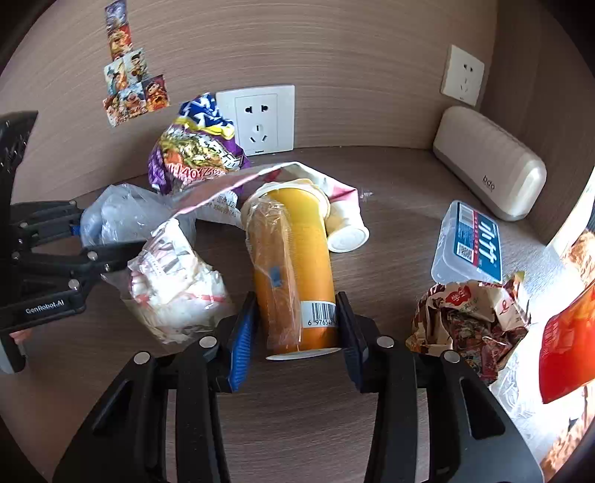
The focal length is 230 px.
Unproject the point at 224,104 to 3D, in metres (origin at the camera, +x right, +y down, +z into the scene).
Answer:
(-0.075, -0.147, 0.198)

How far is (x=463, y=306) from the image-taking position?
0.086 metres

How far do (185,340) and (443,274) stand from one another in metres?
0.173

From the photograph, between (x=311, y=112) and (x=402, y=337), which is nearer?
(x=402, y=337)

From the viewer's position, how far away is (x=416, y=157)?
0.274m

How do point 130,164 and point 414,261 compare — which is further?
point 130,164

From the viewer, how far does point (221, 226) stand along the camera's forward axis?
0.578 feet

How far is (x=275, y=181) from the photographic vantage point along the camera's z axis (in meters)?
0.128

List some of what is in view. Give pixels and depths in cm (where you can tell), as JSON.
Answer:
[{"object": "purple snack packet", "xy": [193, 156], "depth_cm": 16.6}, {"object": "small white cup", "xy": [346, 234], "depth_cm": 14.7}, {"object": "blue label", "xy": [469, 245], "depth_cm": 13.1}, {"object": "beige case", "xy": [491, 171]}, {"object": "brown wooden desk", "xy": [298, 416], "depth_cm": 9.3}, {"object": "red packet", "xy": [565, 353]}]

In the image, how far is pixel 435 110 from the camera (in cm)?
24.4

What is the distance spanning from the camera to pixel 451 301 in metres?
0.092

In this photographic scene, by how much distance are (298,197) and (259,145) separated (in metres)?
0.154

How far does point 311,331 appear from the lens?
0.287 feet

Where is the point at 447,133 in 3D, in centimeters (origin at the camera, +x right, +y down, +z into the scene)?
(21.2, -15.5, 24.1)

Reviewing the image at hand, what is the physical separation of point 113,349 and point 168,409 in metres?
0.058

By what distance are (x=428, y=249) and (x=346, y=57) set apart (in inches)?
8.56

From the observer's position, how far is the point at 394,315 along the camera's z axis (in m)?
0.131

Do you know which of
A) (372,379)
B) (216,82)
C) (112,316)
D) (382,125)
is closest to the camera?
(372,379)
